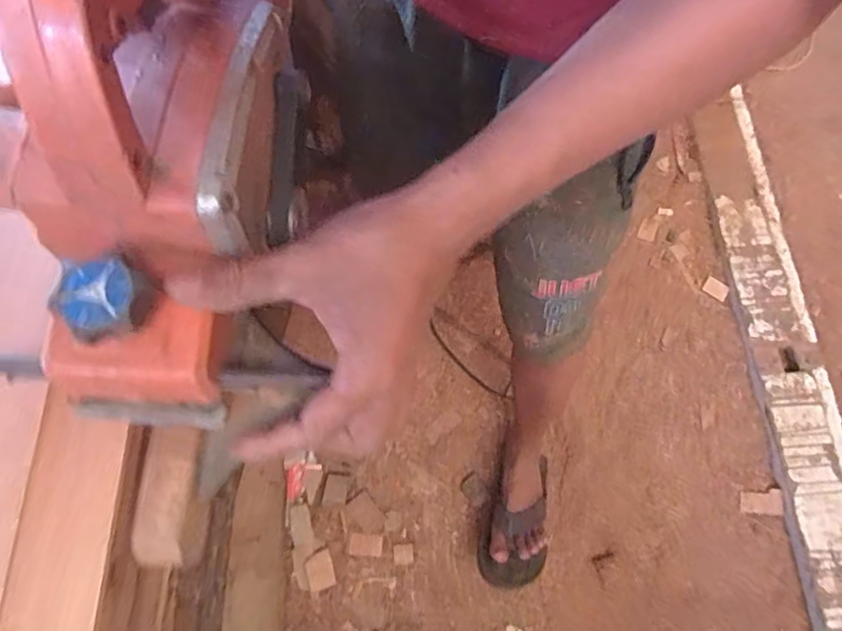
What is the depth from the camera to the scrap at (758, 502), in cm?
104.2
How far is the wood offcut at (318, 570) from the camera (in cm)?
99.2
